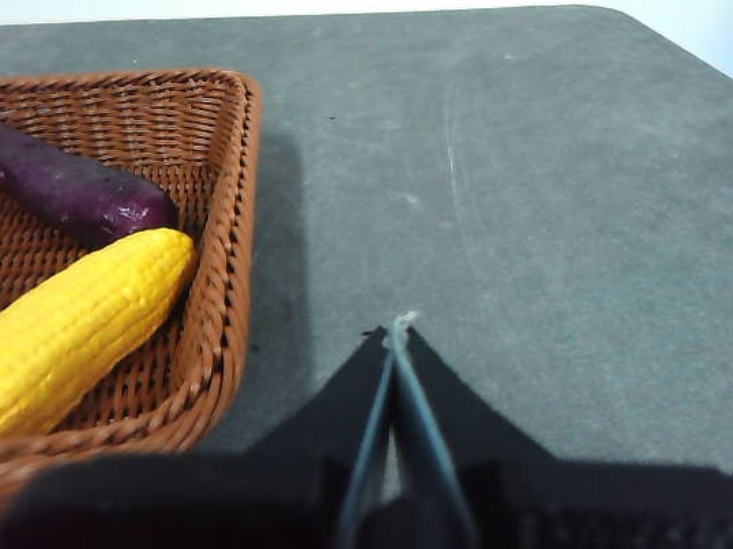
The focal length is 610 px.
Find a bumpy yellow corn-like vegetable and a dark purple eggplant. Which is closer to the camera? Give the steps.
Bumpy yellow corn-like vegetable: pixel (71, 324), depth ≈ 22.4 cm
Dark purple eggplant: pixel (71, 194), depth ≈ 29.6 cm
Depths: 22.4 < 29.6
Closer: bumpy yellow corn-like vegetable
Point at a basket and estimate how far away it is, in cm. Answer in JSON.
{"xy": [229, 237], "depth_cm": 25.1}
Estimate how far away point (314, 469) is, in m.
0.056
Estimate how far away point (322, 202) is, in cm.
38.7
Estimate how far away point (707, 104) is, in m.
0.517
